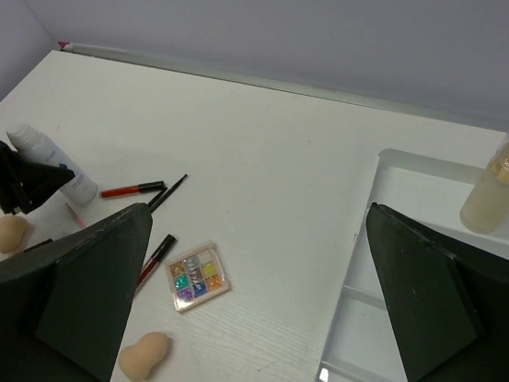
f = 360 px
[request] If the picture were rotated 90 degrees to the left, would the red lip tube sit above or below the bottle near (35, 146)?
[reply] Above.
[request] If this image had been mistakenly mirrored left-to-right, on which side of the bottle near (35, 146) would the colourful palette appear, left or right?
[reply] Left.
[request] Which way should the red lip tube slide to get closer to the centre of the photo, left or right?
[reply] Right.
